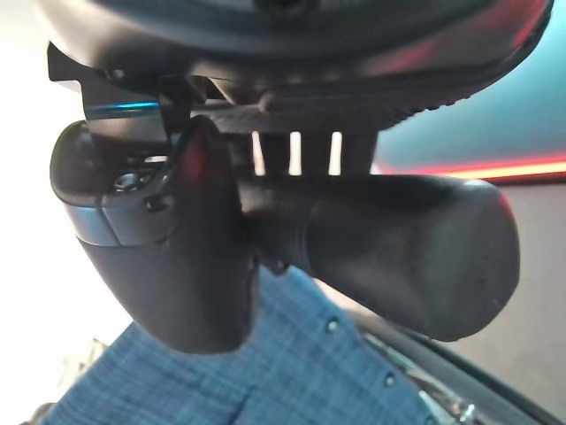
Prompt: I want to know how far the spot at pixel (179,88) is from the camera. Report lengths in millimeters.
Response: 64 mm

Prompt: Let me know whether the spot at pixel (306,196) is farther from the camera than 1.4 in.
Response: Yes

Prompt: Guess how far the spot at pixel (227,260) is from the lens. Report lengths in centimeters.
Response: 8.5 cm

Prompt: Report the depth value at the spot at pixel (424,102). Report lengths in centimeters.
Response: 6.3 cm

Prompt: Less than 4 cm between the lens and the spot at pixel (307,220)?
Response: No

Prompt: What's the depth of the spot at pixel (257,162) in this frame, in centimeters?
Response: 11.1 cm

